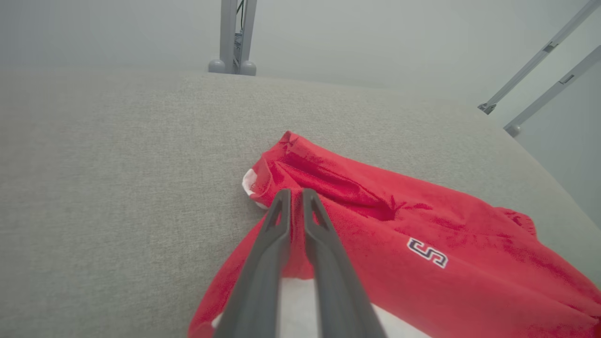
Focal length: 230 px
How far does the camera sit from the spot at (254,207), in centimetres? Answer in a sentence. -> The distance from the camera to the spot at (254,207) is 18.5 cm.
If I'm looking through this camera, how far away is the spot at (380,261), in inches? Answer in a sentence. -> Relative to the camera, the spot at (380,261) sits at a depth of 5.1 in.
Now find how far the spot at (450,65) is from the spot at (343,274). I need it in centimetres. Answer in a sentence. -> In the real scene, the spot at (343,274) and the spot at (450,65) are separated by 90.6 cm, point to point.
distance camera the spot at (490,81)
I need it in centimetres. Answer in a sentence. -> From the lens, the spot at (490,81) is about 82.9 cm away.
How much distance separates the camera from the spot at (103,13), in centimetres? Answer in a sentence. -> The range from the camera to the spot at (103,13) is 40.9 cm.
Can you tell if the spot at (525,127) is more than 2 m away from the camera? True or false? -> False
